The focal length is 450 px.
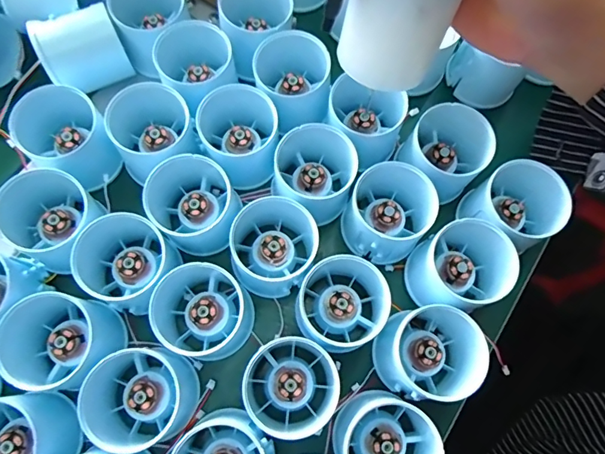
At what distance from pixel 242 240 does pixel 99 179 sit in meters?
0.103

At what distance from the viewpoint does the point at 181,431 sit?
0.900 ft

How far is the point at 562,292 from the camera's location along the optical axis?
3.072 ft

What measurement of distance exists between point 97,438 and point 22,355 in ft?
0.235

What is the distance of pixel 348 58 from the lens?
248 mm

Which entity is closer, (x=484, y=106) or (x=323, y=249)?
(x=323, y=249)

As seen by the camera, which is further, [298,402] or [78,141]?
[78,141]

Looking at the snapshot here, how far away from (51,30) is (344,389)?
29.9cm

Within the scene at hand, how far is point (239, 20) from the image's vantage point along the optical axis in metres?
0.346

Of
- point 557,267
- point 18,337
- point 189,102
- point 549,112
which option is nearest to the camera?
point 18,337

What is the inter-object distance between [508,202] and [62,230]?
286 millimetres

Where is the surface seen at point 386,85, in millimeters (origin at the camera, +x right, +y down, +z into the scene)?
(47, -79, 252)

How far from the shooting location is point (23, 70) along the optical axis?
1.092 feet

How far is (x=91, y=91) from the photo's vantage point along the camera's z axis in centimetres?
32.4

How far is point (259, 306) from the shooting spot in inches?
11.84

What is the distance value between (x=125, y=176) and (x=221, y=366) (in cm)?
14.8

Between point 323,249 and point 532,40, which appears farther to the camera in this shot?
point 323,249

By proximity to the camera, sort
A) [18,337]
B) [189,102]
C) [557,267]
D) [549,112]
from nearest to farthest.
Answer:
1. [18,337]
2. [189,102]
3. [549,112]
4. [557,267]

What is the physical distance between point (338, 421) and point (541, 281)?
0.835 m

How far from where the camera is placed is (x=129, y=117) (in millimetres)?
313

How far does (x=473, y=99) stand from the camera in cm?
34.7

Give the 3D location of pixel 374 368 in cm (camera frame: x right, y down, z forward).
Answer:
(4.6, 9.1, 29.1)

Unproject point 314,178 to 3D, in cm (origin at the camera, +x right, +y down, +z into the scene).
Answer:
(0.8, -3.1, 29.5)
